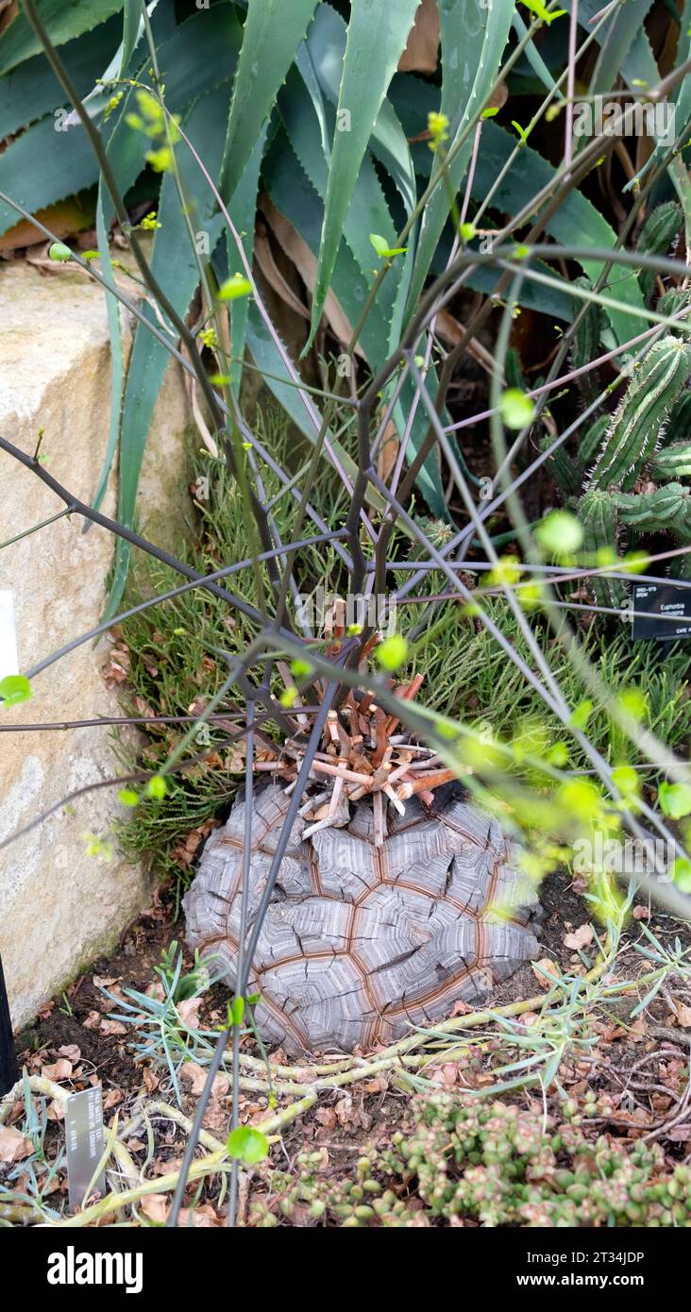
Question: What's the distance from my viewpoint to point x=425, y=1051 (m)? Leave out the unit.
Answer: 1.11

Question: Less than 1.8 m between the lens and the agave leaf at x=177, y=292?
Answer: Yes

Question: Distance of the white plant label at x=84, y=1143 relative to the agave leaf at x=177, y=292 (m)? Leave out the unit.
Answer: 0.80

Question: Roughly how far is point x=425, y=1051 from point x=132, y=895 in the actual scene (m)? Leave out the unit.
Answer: 0.34

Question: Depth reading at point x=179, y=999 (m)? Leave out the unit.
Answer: 1.17

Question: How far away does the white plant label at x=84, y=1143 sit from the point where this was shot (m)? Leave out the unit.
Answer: 0.98

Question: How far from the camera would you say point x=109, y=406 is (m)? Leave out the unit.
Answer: 1.27

